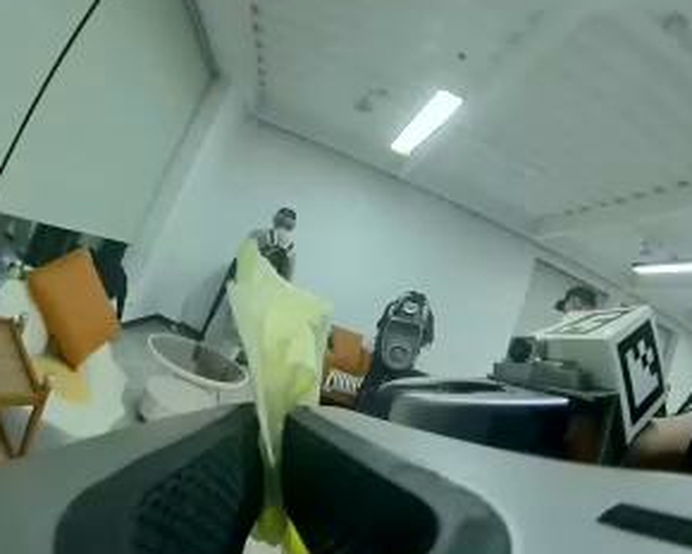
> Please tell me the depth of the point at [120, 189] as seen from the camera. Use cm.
Measured from the camera, the point at [120, 189] is 223.0 cm away.
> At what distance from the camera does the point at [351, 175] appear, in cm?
Along the camera's viewing axis, the point at [351, 175] is 427.0 cm out.
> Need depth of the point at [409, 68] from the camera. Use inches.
From the viewpoint of this photo, the point at [409, 68] is 102.3 in away.
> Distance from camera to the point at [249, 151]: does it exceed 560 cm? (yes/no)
No
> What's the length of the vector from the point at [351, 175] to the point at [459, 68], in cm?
The straight-line distance between the point at [351, 175] and the point at [459, 68] is 203.6 cm.
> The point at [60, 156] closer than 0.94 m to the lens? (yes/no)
No
